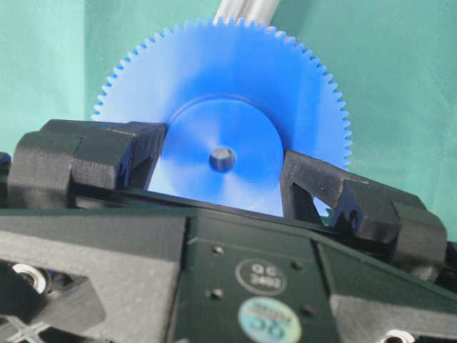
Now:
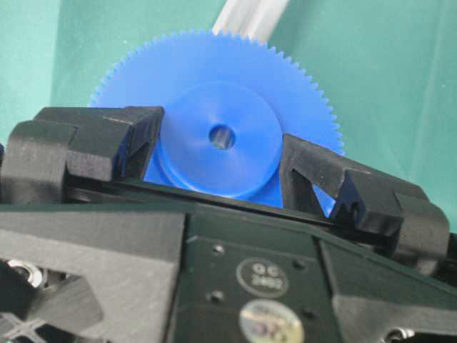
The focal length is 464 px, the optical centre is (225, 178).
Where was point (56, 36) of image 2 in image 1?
out of view
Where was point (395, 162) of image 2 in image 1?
[422, 79]
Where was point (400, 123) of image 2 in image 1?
[427, 37]
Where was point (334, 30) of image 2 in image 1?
out of view
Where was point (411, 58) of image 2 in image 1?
out of view
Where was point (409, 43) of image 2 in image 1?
out of view
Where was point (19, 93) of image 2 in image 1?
[37, 34]
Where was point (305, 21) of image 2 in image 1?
out of view
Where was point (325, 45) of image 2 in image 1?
out of view
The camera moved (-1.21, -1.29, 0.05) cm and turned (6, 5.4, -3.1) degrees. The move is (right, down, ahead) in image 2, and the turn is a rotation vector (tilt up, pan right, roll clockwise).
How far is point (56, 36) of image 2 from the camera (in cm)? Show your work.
In image 1: out of view, so can't triangulate
Depth: about 24.6 cm
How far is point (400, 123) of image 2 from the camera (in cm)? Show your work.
In image 1: (427, 37)
Lens distortion: small
With the camera's turn undone = (427, 37) rotated by (-6, -5.4, 3.1) degrees = (378, 102)
Disparity in x = 378 - 400 = -22 px
Pixels from centre = 378 - 225 = 153 px
Depth = (focal length * move right - pixels from centre * move ahead) / disparity = (464 * (-1.21) - 153 * 0.05) / (-22) = (-561.44 - 7.65) / (-22) = -569.09 / (-22) = 25.9 cm
